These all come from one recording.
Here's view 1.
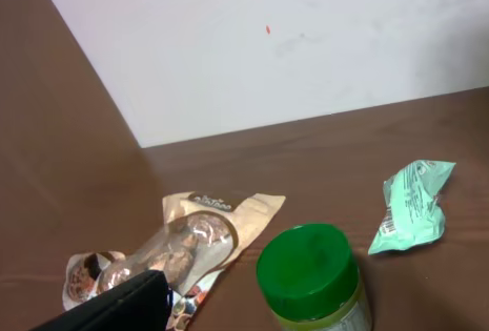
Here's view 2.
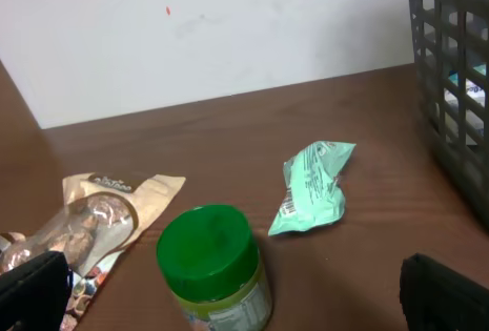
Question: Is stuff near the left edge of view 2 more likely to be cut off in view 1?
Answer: no

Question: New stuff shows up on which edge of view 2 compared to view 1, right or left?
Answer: right

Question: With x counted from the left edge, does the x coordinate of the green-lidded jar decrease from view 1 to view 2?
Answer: yes

